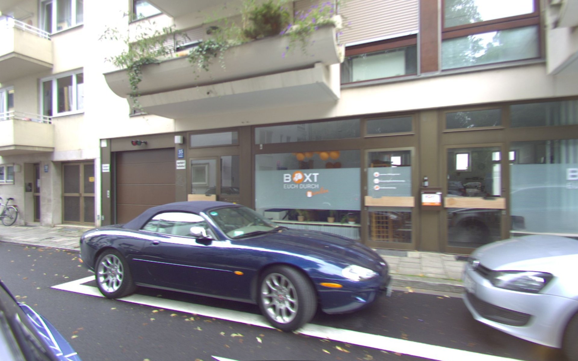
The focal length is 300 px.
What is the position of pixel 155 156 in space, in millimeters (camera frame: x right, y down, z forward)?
(-3891, -683, 9057)

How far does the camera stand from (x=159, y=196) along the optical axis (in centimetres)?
901

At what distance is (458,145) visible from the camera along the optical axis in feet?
18.8

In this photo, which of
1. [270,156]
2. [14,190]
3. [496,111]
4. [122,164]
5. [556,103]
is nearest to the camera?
[556,103]

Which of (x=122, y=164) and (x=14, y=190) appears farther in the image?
(x=14, y=190)

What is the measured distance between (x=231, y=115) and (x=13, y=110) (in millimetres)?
9929

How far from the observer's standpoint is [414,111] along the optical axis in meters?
6.04

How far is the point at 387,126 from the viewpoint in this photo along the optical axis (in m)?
7.80

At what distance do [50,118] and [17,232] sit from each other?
390cm

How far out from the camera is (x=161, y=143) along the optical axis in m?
8.67

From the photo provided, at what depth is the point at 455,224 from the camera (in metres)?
5.71

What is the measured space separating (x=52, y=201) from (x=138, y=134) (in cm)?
472

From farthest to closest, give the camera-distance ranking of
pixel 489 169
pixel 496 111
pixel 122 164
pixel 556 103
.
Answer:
pixel 489 169 → pixel 122 164 → pixel 496 111 → pixel 556 103

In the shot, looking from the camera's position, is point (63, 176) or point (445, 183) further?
point (63, 176)

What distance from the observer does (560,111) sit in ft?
20.6

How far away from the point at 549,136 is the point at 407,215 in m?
2.92

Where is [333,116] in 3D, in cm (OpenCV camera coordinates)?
(107, -134, 657)

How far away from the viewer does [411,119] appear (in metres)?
6.97

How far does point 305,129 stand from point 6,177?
1473 centimetres

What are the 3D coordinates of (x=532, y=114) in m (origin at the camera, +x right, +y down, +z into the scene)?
(5.43, -1.38, 6.57)

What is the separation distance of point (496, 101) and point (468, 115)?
1.05 meters

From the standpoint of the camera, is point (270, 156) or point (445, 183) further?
point (270, 156)

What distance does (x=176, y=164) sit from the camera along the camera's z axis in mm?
8394
